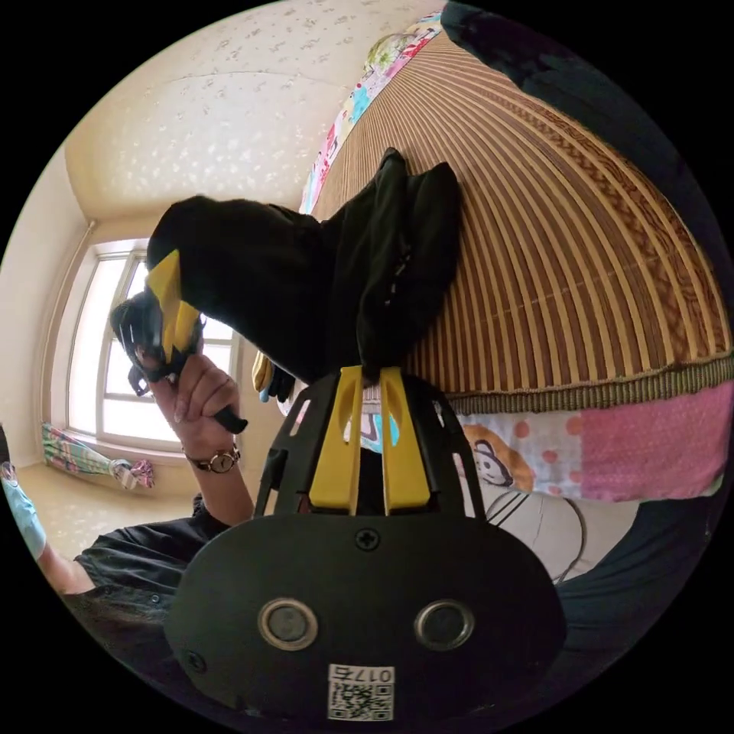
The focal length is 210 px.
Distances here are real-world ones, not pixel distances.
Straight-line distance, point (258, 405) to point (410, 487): 165 cm.
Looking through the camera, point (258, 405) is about 148 cm away.
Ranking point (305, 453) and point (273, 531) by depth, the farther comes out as point (305, 453).
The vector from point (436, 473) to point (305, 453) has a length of 5 cm.
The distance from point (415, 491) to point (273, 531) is 4 cm.
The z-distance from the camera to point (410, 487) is 6 cm.
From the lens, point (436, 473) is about 7 cm away.
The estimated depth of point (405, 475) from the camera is 7 cm.
